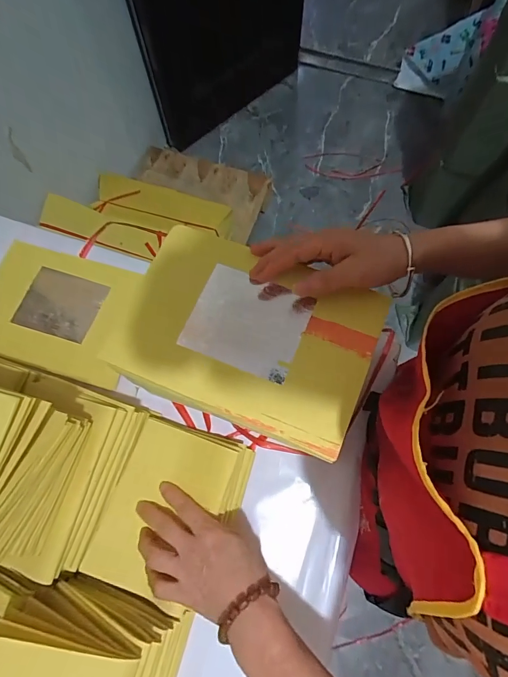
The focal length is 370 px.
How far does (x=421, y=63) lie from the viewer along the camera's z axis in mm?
1760

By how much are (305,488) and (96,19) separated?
1666 millimetres

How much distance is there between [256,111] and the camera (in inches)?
69.47

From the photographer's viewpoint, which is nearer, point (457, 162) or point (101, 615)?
point (101, 615)

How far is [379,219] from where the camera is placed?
1.604 meters

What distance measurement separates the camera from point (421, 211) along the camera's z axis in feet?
5.248

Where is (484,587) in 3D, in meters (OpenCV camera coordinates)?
(0.099, 0.107, 0.159)

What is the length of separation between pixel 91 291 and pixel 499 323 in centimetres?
47.2

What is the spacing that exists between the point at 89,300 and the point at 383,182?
1.563 metres

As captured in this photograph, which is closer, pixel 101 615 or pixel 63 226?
pixel 101 615

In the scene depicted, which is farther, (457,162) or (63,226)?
(457,162)

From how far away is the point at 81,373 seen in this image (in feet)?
1.540

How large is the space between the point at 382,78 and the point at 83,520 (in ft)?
7.641

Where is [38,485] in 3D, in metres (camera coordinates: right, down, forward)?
(-0.176, 0.120, 0.302)

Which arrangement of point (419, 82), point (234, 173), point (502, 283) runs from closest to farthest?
point (502, 283), point (234, 173), point (419, 82)

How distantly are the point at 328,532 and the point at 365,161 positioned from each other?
1.723m

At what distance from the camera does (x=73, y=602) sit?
33.1cm

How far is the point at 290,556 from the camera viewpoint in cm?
41.3

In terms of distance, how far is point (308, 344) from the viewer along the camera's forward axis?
327mm

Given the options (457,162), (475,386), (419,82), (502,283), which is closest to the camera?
(475,386)

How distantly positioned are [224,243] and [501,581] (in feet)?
1.047

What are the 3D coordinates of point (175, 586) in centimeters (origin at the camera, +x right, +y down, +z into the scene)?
(-7.0, 22.3, 33.2)

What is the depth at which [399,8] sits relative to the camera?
203.7 centimetres
